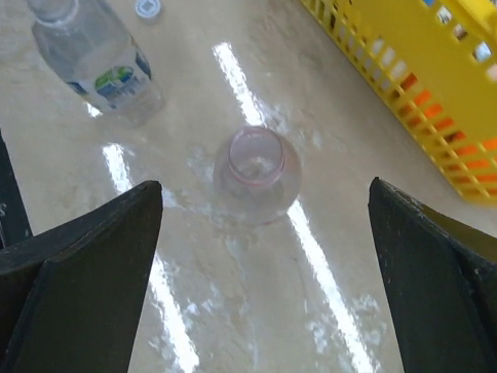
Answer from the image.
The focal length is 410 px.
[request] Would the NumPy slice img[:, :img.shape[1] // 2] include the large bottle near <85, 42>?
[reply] Yes.
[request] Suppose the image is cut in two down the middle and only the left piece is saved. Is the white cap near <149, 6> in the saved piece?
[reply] Yes.
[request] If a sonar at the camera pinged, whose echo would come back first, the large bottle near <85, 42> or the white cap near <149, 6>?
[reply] The large bottle.
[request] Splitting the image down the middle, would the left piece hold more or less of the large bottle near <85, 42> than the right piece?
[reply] More.
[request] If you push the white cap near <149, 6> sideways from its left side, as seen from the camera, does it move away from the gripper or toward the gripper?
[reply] Toward the gripper.
